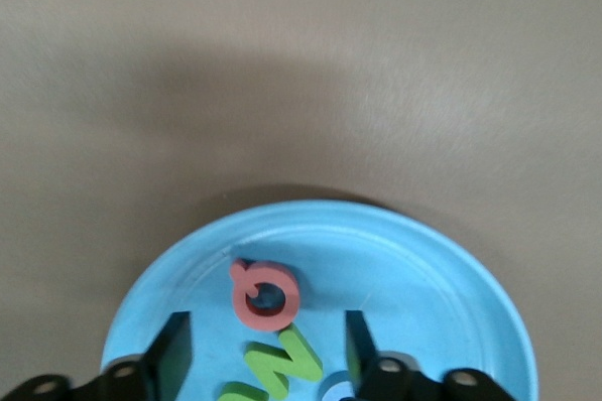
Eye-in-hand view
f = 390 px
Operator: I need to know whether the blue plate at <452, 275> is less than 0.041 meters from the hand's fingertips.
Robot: Nope.
